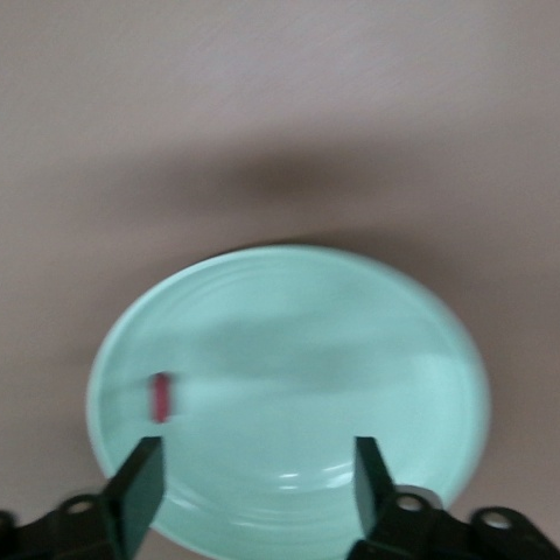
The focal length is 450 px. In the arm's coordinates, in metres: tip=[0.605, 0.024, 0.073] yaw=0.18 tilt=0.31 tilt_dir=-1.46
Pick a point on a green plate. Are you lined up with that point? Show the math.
Green plate: at (295, 350)
Where the gripper would land: (270, 349)
Error right in the picture: about 0.013 m
Error up in the picture: about 0.000 m
Picture right, in the arm's axes = (cos(yaw), sin(yaw)) = (cos(0.18), sin(0.18)) = (0.984, 0.179)
Picture up, in the arm's axes = (-sin(yaw), cos(yaw)) = (-0.179, 0.984)
Move = error right * picture right + error up * picture up = 0.013 * (0.984, 0.179) + 0.000 * (-0.179, 0.984) = (0.013, 0.002) m
New position = tip + move = (0.605, 0.024) + (0.013, 0.002) = (0.618, 0.026) m
Distance to move = sqrt(0.013^2 + 0.002^2) = 0.013 m
Lined up (within 0.02 m)? 0.013 < 0.02, so yes
